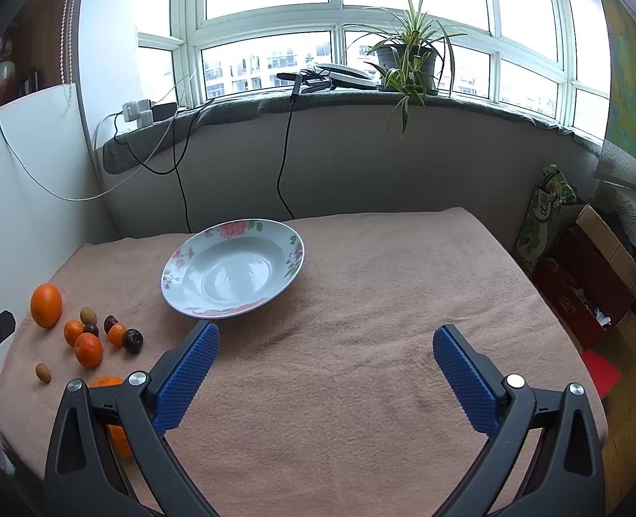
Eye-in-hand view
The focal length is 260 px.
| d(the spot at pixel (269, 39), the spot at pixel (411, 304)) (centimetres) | 127.5 |
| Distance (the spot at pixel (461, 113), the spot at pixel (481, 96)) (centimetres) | 106.9 |
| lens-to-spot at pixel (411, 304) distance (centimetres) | 25.9 |
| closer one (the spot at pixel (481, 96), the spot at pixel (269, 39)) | spot at pixel (269, 39) |
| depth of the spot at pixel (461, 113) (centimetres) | 43.1 |
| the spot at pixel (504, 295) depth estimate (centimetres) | 24.7 |
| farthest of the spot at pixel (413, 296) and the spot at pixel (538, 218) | spot at pixel (538, 218) |
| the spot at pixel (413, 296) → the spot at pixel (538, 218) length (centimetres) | 60.7 |
